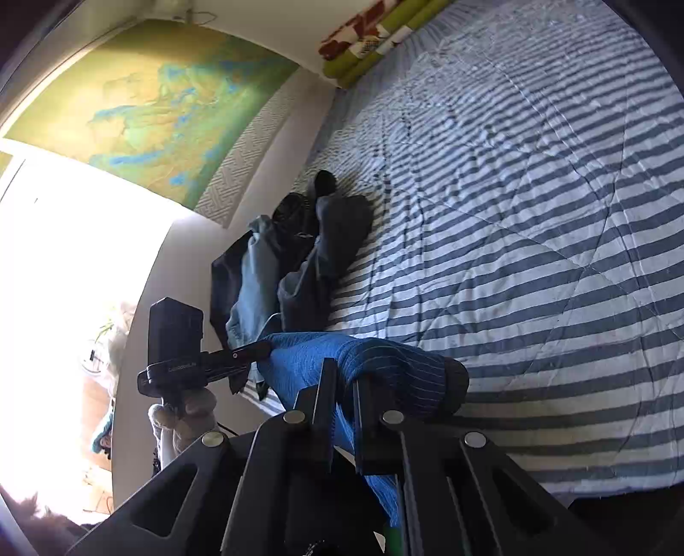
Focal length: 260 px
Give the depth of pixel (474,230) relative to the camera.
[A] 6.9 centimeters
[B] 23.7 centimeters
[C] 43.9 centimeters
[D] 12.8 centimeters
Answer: B
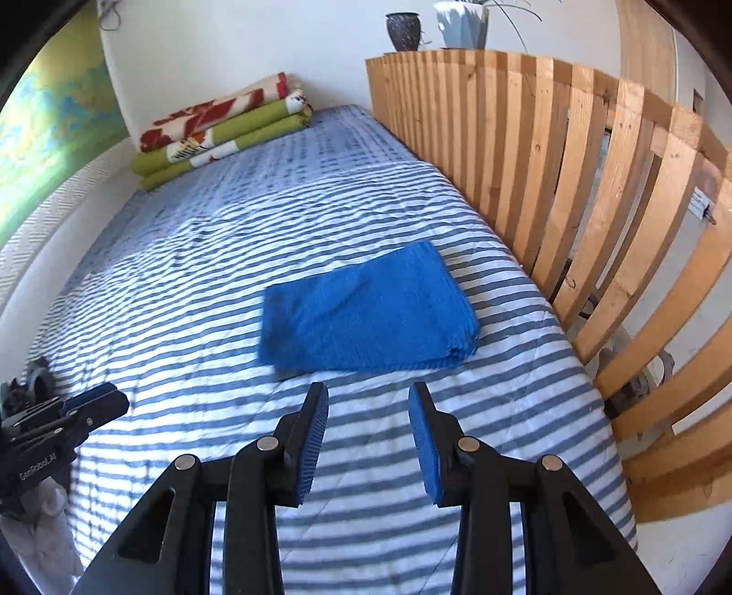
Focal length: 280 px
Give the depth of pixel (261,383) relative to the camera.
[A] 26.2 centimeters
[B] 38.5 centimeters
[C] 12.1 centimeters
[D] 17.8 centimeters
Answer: A
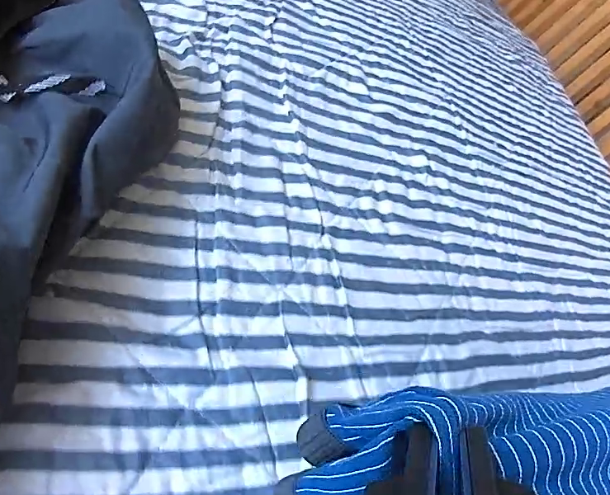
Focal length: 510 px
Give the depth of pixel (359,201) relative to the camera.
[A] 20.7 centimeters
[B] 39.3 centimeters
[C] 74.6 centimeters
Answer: B
